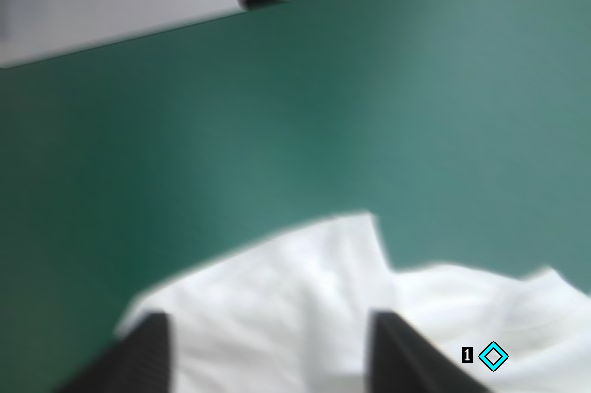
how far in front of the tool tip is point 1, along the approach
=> 9.8 centimeters
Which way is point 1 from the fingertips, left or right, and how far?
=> right by 10.7 centimeters
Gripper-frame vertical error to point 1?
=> down by 7.6 centimeters
